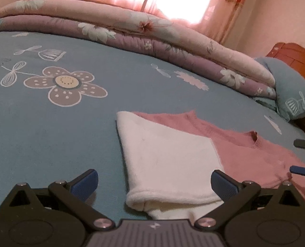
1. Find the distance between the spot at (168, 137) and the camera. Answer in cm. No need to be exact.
25
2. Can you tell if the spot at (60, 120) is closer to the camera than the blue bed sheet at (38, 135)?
Nope.
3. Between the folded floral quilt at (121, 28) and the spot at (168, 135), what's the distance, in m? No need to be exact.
0.67
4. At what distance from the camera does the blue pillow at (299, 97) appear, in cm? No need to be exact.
78
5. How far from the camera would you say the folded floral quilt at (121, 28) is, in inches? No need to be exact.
28
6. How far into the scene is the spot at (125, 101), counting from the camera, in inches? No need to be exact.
13
